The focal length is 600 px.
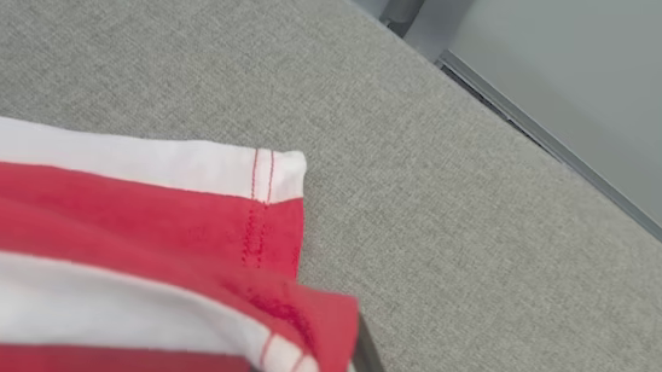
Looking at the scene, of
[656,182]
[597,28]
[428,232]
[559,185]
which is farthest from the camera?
[656,182]

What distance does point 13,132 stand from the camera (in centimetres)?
18.7

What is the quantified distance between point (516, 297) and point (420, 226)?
0.042 metres

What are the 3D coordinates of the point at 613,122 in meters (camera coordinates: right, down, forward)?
(0.246, -0.054, 0.543)

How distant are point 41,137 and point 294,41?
0.334 ft

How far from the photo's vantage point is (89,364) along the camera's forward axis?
0.513 feet

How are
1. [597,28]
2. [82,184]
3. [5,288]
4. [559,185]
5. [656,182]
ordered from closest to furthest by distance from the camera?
[5,288]
[82,184]
[559,185]
[597,28]
[656,182]

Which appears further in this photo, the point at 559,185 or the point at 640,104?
the point at 640,104

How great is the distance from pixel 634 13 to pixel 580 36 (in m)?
0.048

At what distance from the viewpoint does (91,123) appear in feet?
0.654

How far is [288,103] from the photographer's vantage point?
0.225 meters

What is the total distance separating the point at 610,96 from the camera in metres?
0.528

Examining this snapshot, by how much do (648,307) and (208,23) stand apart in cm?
19.9

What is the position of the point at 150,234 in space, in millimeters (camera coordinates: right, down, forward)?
(-54, 15, 174)

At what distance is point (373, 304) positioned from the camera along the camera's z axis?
196mm

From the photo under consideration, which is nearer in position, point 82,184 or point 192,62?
point 82,184

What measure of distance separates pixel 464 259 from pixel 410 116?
61 mm

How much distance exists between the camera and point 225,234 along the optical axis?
18.2cm

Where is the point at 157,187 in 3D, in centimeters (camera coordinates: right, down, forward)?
(-5.5, 0.1, 18.7)

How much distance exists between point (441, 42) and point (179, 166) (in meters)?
0.433

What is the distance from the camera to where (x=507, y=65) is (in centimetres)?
57.8

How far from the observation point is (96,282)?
146 mm

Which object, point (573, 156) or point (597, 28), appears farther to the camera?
point (573, 156)
